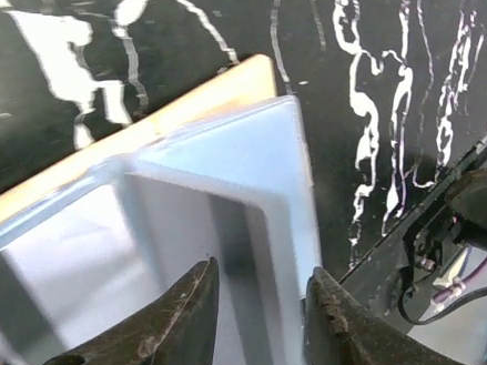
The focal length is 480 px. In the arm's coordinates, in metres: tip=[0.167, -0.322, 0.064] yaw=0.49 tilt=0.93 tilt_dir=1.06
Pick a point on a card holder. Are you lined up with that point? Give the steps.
Card holder: at (237, 155)
Going straight down, the gripper lands at: (160, 225)
Gap right in the image ≈ 0.024 m
Gap up in the image ≈ 0.026 m
Image right, in the arm's axes = (cos(yaw), sin(yaw)) = (cos(0.49), sin(0.49)) = (0.882, 0.471)
Image up, in the arm's axes = (-sin(yaw), cos(yaw)) = (-0.471, 0.882)
Move = gap right × image right + gap up × image up = 0.024 × (0.882, 0.471) + 0.026 × (-0.471, 0.882) = (0.009, 0.034) m
New position = tip + move = (0.167, -0.322) + (0.009, 0.034) = (0.176, -0.288) m
Length of the move = √(0.009² + 0.034²) = 0.035 m
Lined up (within 0.02 m)? 0.035 ≥ 0.02, so no
